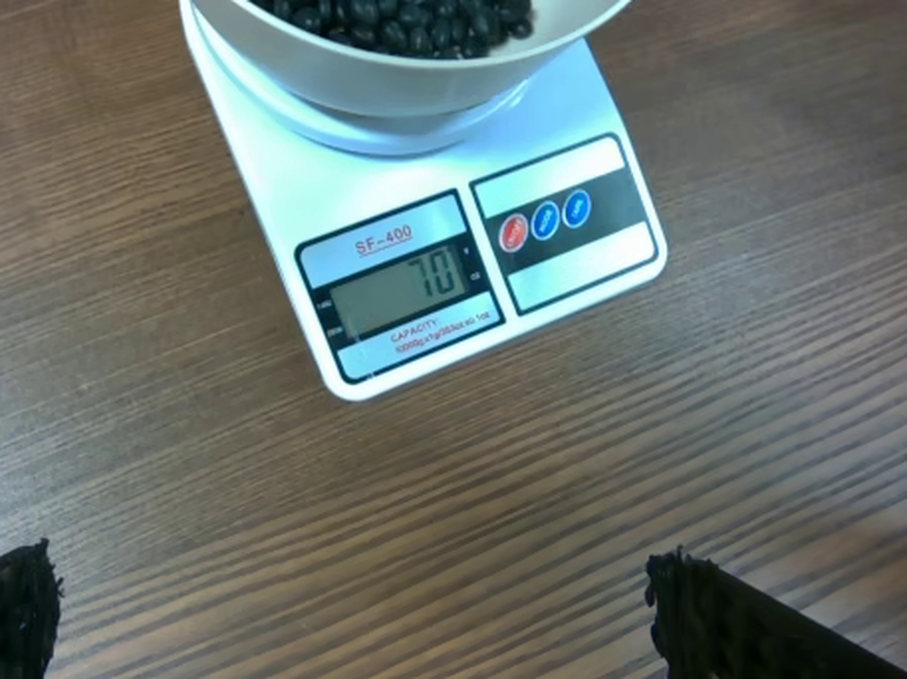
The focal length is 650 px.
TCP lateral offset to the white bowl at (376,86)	0.2 cm right
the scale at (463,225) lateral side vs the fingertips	right
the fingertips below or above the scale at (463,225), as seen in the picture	below
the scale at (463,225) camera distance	24.7 cm
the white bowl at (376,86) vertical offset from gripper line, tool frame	6.2 cm up
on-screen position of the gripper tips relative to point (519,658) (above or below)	above
